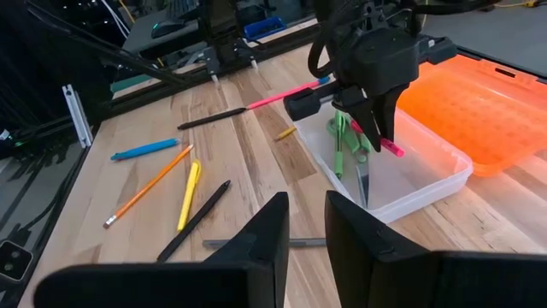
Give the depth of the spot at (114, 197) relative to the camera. 44.7 centimetres
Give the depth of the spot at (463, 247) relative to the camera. 25.4 centimetres
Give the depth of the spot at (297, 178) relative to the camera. 37.5 centimetres
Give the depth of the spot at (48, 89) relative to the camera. 66.6 centimetres
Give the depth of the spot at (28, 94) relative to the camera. 66.6 centimetres
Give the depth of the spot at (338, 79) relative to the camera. 29.1 centimetres
